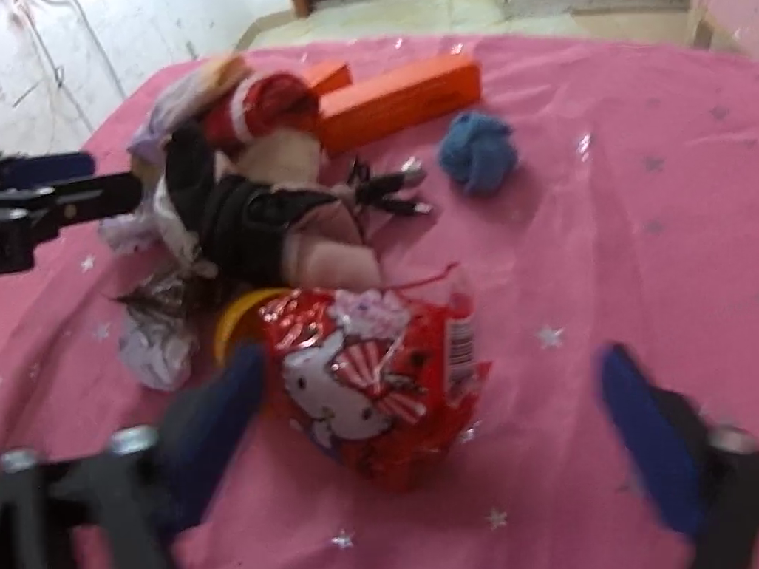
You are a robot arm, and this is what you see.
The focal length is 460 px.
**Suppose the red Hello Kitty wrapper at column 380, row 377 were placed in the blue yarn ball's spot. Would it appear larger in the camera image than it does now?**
No.

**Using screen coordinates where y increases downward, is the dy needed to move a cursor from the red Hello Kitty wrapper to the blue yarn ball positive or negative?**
Negative.

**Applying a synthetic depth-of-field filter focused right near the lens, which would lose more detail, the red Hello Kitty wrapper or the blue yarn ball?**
The blue yarn ball.

